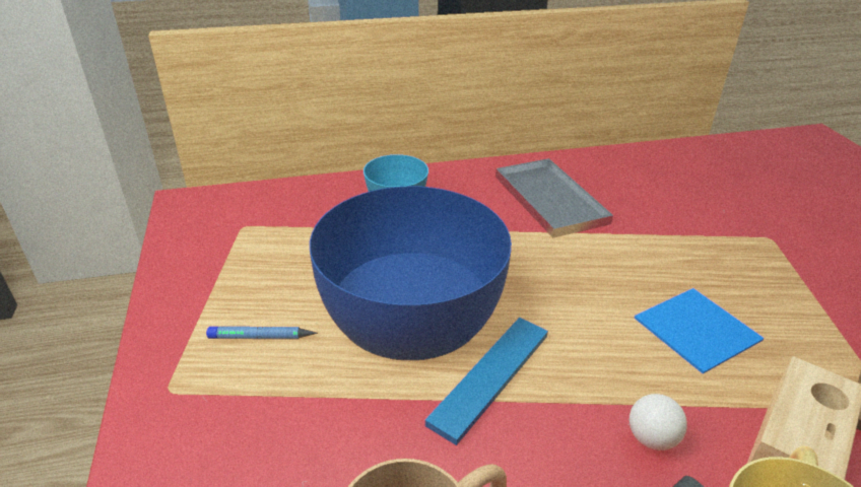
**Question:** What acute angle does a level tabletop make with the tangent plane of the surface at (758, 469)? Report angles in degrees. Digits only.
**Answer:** 90

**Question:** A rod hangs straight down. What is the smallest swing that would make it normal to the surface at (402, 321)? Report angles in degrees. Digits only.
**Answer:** 87

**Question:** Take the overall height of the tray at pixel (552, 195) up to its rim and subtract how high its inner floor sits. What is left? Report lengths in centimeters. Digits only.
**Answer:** 1

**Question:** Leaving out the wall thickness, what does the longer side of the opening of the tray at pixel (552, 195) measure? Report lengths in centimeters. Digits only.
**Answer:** 13

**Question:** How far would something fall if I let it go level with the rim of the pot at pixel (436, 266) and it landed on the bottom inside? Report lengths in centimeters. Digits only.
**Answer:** 7

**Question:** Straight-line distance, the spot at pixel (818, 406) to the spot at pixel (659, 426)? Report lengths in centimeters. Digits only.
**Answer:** 11

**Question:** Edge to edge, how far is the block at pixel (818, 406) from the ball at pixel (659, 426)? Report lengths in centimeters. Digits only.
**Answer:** 4

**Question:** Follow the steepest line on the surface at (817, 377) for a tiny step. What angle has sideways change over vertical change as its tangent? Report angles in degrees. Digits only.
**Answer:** 88

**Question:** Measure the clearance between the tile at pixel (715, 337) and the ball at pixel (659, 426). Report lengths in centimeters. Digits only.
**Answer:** 7

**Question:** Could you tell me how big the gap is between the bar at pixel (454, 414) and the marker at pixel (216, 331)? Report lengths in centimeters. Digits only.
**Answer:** 13

